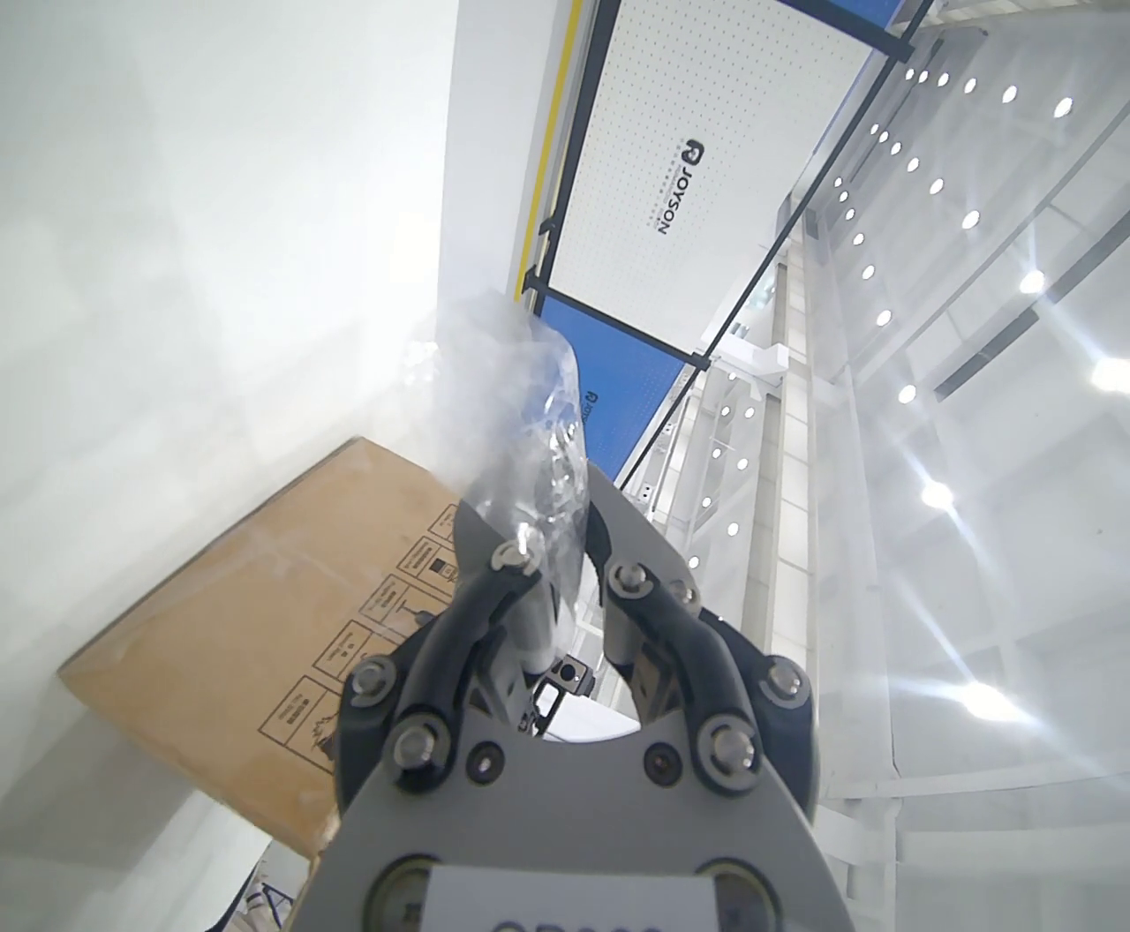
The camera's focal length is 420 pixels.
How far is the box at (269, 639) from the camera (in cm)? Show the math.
Real span ≈ 23.0 cm
Opposite edges: (181, 772), (393, 454)
Span in pixels = √((393 − 181)² + (772 − 454)²) = 382 px
Depth = focal length × real span / span in pixels = 420 × 23.0 / 382 = 25.3 cm
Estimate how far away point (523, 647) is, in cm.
9.6
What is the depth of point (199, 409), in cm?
21.2
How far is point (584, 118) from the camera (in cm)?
185.7
